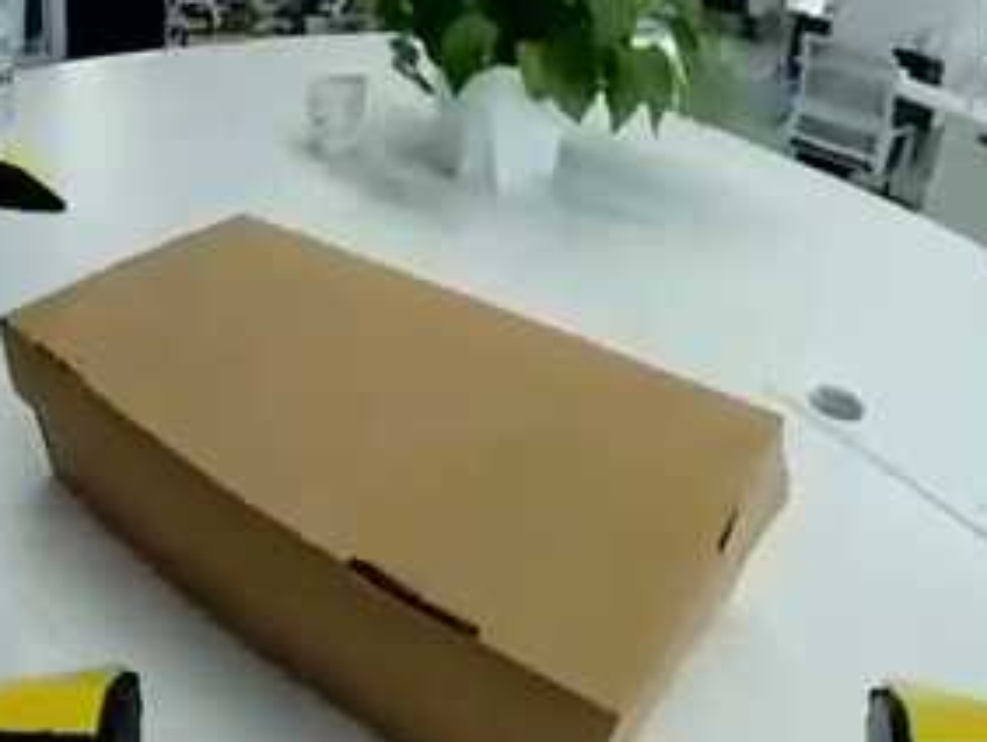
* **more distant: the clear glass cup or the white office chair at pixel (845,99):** white office chair
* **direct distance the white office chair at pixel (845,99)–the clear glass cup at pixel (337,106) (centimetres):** 282.7
